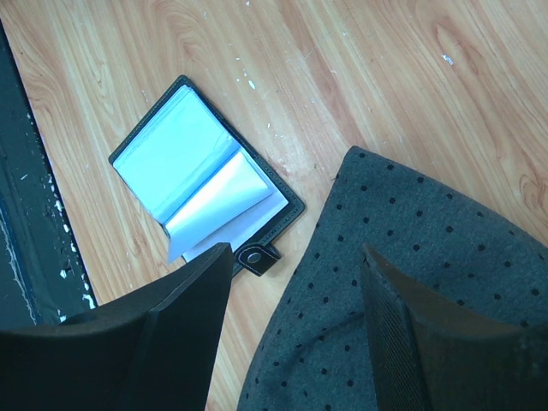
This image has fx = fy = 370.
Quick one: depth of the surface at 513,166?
The depth is 9.4 inches.
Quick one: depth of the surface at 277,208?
10.8 inches.
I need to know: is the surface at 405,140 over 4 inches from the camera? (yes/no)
yes
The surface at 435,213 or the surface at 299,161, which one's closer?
The surface at 435,213.
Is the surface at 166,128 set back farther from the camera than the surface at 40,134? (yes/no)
no
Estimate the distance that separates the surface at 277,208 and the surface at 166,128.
I get 4.7 inches.
